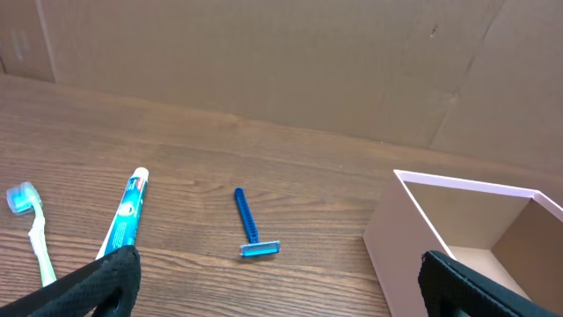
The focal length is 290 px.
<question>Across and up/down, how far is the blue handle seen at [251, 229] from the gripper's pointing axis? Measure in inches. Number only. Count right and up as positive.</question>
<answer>[-1.4, -5.7]</answer>
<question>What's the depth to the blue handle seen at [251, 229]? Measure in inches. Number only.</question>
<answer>12.9</answer>
